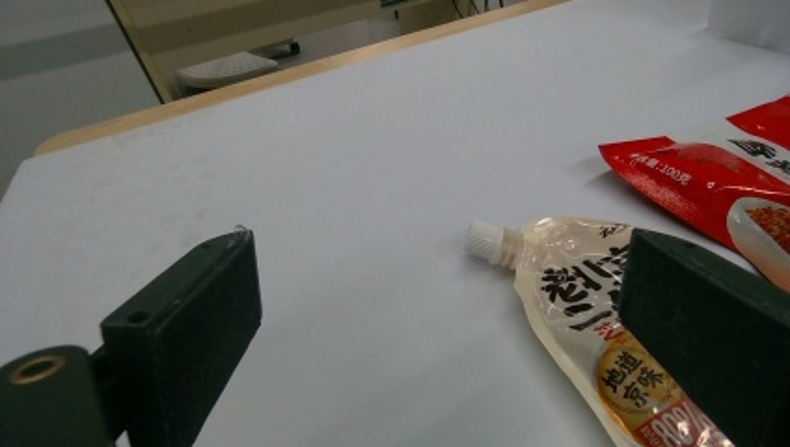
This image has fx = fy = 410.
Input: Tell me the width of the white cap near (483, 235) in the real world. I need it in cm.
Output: roughly 1.8 centimeters
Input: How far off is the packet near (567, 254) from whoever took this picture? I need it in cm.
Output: roughly 20.6 centimeters
